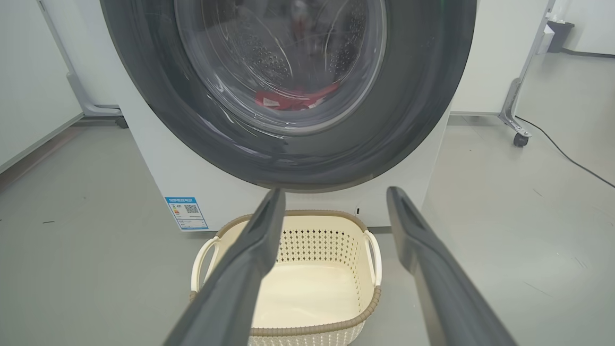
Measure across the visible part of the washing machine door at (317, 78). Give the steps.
True span ≈ 42.1 cm
Endpoints: (130, 78), (460, 78)
Apparent span = 460 − 130 = 330 px
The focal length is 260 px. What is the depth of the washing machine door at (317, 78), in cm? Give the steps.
Distance = focal length × true span ÷ apparent span = 260 × 42.1 ÷ 330 = 33.2 cm
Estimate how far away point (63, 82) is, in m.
0.822
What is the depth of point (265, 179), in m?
0.409
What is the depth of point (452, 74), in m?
0.308
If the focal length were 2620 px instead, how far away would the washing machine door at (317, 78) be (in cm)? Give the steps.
Distance = focal length × true span ÷ apparent span = 2620 × 42.1 ÷ 330 = 334.2 cm
